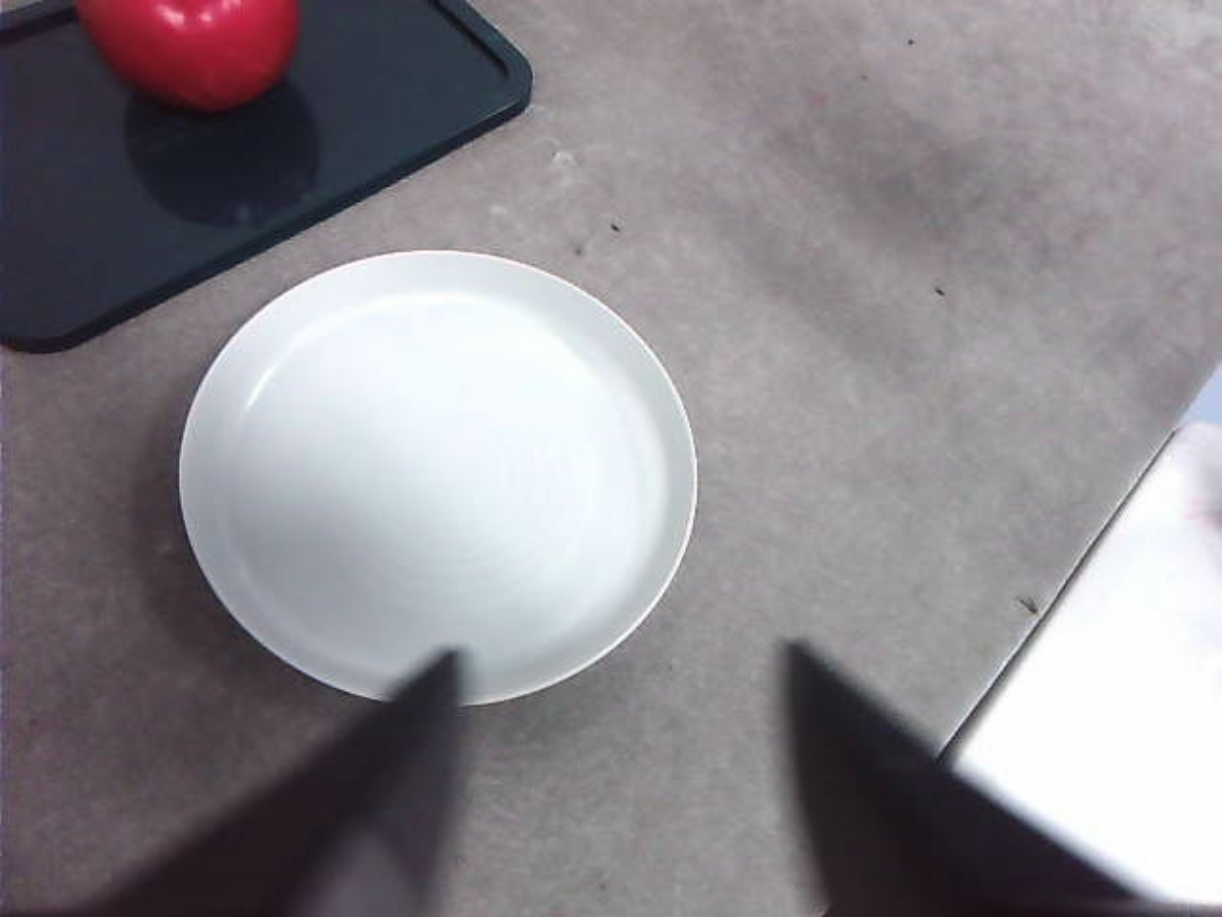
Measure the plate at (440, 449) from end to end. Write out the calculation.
Real size ≈ 18.6 cm
Endpoints: (180, 477), (695, 477)
Size in the image = 695 - 180 = 515 px
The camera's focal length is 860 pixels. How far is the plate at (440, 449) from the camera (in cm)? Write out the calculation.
Depth = focal length · real size / size in the image = 860 · 18.6 / 515 = 31.1 cm
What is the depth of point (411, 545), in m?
0.32
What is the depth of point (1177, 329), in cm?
46.3
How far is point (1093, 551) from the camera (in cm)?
38.9
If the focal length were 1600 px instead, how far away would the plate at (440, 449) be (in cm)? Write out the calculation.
Depth = focal length · real size / size in the image = 1600 · 18.6 / 515 = 57.8 cm
